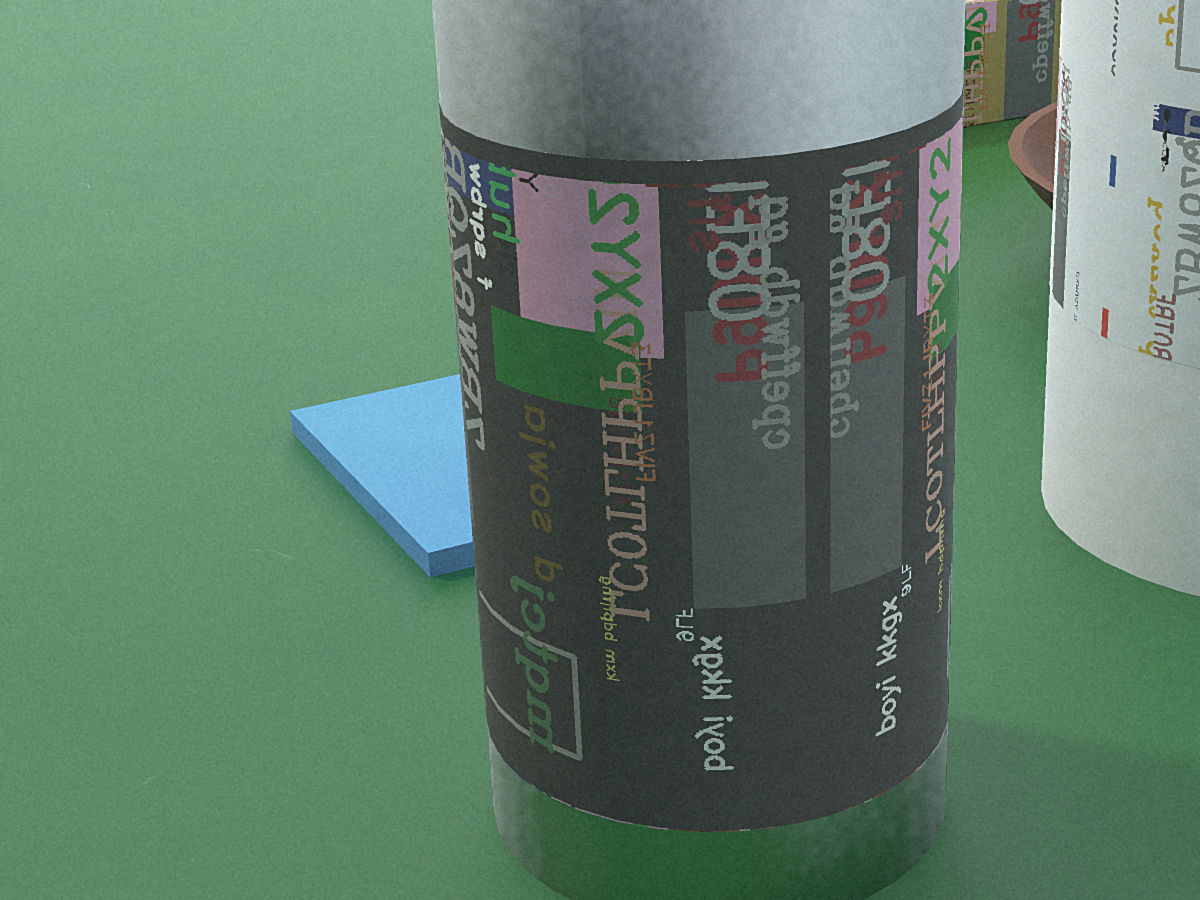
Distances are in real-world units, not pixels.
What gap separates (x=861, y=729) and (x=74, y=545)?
0.18 metres

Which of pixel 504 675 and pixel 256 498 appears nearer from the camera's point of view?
pixel 504 675

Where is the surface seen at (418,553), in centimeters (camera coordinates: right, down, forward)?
(-3.2, 1.8, 37.0)

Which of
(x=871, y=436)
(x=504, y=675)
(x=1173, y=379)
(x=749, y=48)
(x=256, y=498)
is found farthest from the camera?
(x=256, y=498)

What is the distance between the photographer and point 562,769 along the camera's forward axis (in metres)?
0.27

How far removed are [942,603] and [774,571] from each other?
33 mm

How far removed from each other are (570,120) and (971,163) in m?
0.37

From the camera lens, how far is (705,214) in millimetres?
234

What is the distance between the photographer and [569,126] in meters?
0.23

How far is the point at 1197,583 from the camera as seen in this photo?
1.142 feet

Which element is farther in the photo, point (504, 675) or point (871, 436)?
point (504, 675)

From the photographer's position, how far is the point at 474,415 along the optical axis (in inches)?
10.43

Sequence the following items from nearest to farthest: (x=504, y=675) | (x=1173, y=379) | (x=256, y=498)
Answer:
(x=504, y=675) → (x=1173, y=379) → (x=256, y=498)

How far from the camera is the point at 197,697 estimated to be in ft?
1.09

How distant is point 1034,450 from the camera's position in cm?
40.5

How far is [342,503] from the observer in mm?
397

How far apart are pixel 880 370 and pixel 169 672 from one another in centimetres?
14.5

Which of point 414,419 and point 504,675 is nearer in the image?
point 504,675

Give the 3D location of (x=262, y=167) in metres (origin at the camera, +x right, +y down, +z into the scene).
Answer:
(-0.098, -0.082, 0.612)

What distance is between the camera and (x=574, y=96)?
23.2 cm

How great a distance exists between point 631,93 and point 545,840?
0.341ft

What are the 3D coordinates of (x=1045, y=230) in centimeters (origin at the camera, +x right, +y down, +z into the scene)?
(11.1, -5.5, 52.7)
